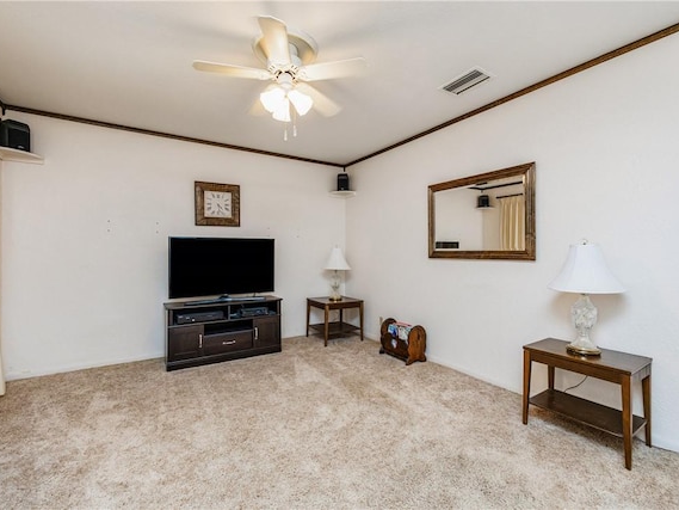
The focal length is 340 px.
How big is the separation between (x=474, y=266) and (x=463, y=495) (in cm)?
200

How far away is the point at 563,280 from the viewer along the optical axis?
84.6 inches

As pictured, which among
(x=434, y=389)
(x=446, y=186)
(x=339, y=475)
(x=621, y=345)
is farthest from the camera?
(x=446, y=186)

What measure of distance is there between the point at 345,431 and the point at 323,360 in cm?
149

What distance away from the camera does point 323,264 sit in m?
5.00

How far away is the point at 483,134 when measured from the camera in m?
3.08

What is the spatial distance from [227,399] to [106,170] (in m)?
2.67

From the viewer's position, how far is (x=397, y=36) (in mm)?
2100

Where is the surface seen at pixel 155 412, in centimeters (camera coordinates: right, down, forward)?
(-137, 117, 256)

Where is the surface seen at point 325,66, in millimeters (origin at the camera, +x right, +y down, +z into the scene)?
(-80, -1102, 1984)

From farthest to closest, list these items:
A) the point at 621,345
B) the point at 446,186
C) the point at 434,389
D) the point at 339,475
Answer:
the point at 446,186
the point at 434,389
the point at 621,345
the point at 339,475

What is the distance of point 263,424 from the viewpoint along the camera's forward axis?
7.78 feet

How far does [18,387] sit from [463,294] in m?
4.09

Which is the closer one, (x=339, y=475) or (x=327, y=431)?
(x=339, y=475)

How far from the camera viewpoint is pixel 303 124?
3.57 meters

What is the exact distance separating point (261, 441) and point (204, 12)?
8.39 feet

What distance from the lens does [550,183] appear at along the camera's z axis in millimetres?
2585

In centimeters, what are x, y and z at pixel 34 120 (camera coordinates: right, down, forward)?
(-289, -128, 328)

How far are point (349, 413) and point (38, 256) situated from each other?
325 cm

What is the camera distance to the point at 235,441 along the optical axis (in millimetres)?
2169

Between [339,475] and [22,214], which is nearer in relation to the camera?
[339,475]

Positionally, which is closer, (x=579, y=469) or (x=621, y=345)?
(x=579, y=469)

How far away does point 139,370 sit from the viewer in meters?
3.43
